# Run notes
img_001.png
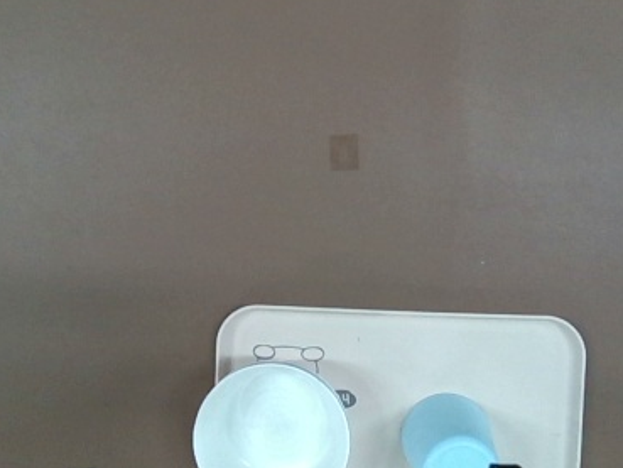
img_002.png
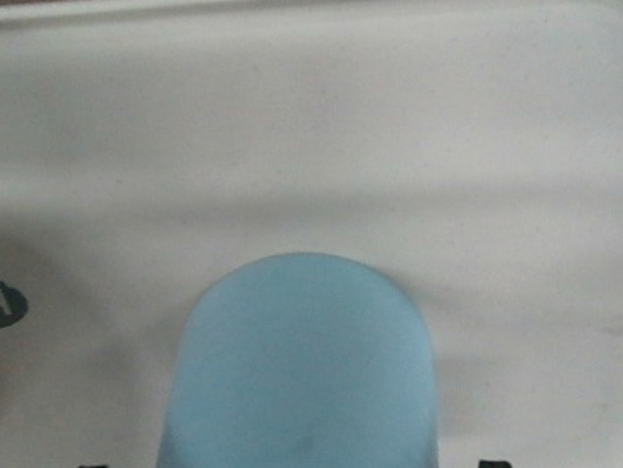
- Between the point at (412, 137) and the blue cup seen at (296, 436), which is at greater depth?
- Checking the point at (412, 137) against the blue cup seen at (296, 436), the farther from the camera turns out to be the point at (412, 137).
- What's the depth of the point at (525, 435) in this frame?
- The point at (525, 435) lies at roughly 7.9 inches from the camera.
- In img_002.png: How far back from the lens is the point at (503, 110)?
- The point at (503, 110) has a depth from the camera of 6.6 inches.
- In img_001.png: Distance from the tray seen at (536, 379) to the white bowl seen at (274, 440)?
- Measured point to point, the white bowl seen at (274, 440) and the tray seen at (536, 379) are 8.8 inches apart.
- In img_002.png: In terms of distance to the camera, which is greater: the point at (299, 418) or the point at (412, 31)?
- Of the two, the point at (299, 418) and the point at (412, 31), the farther is the point at (412, 31).
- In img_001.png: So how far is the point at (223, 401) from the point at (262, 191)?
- A string stretched from the point at (223, 401) to the point at (262, 191) would measure 6.7 inches.
